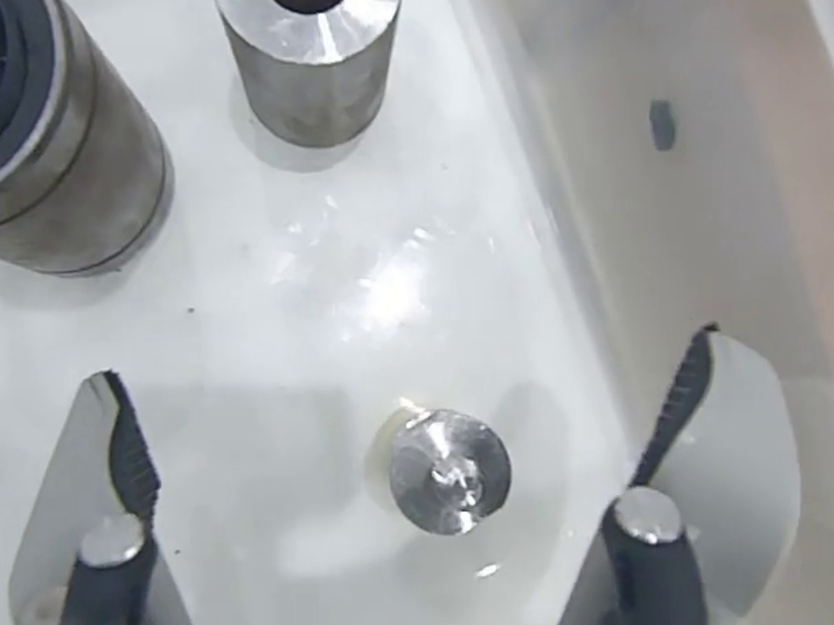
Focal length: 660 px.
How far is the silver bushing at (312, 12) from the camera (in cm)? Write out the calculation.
Real size ~ 3.5 cm
Opposite edges: (220, 12), (398, 12)
Apparent size = 398 - 220 = 178 px
Depth = focal length * real size / apparent size = 660 * 3.5 / 178 = 13.0 cm
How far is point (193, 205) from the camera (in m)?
0.18
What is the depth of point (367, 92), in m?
0.15
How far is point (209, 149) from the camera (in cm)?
17.6
